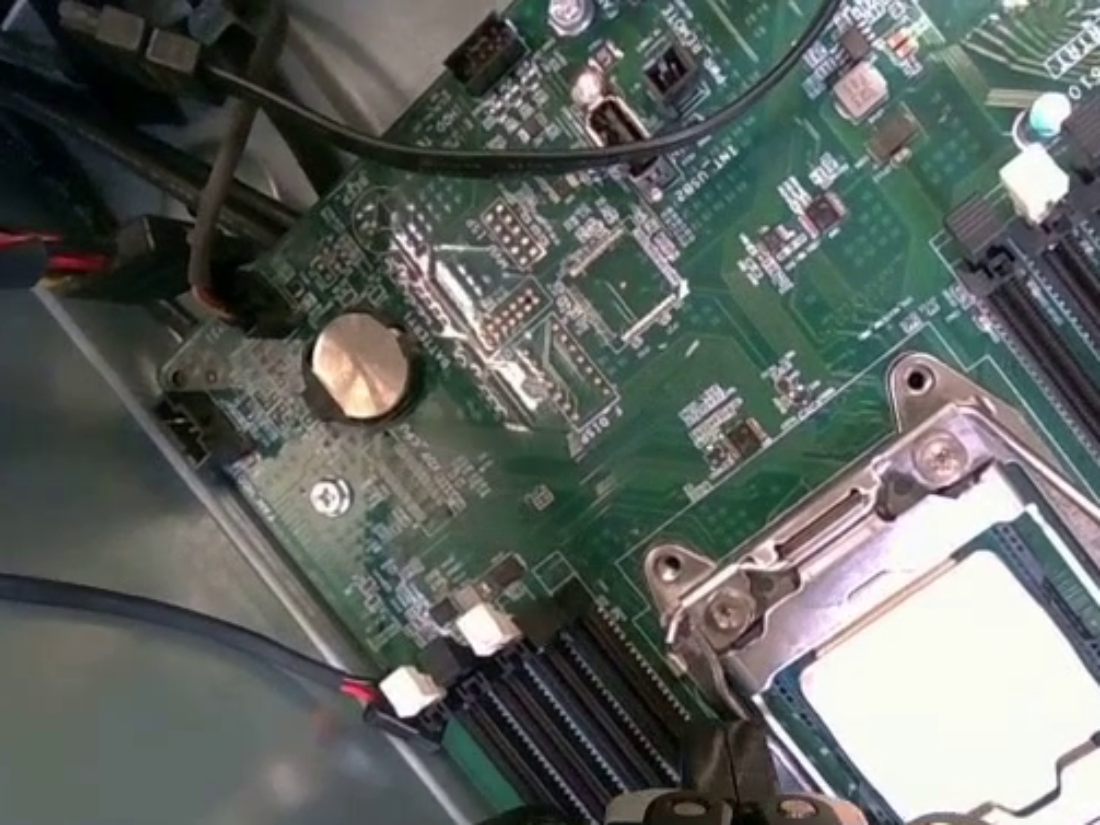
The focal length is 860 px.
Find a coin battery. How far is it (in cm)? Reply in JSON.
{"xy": [361, 370], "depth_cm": 16.3}
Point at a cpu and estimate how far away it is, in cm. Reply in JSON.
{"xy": [967, 681], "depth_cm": 14.9}
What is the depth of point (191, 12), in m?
0.17
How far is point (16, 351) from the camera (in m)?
0.15
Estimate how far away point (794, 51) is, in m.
0.13
